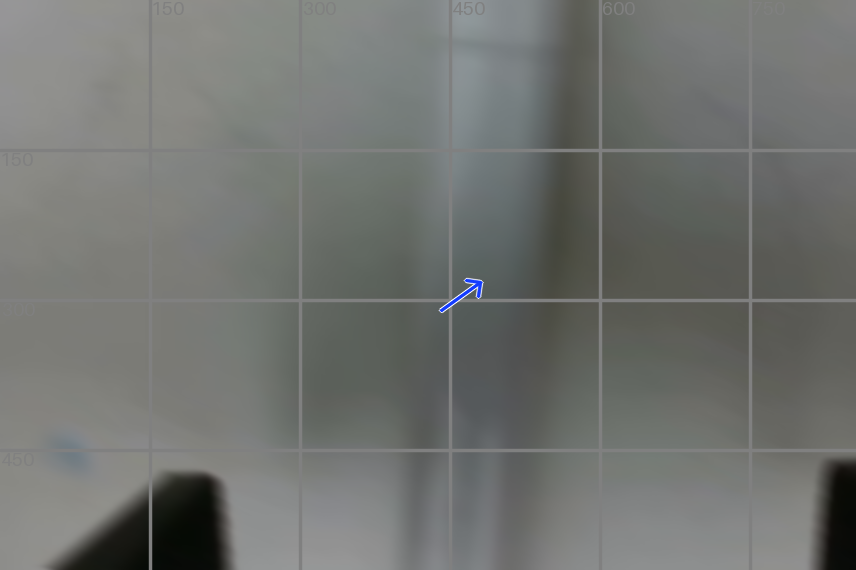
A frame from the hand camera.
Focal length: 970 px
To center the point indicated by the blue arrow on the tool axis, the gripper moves 0.006 m left and 0.022 m up.
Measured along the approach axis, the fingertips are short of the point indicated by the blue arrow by 0.024 m.
